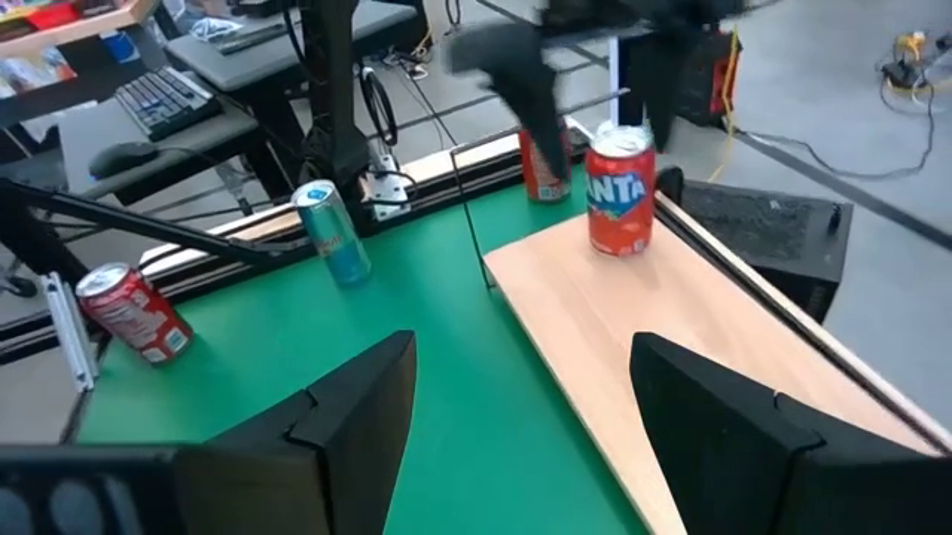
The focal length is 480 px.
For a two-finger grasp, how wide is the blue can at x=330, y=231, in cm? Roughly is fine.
5 cm
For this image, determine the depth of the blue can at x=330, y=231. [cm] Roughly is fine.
57 cm
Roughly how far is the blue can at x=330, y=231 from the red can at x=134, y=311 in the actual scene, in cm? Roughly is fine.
23 cm
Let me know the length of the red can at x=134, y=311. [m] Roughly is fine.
0.13 m
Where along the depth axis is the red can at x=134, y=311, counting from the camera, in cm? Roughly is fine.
54 cm
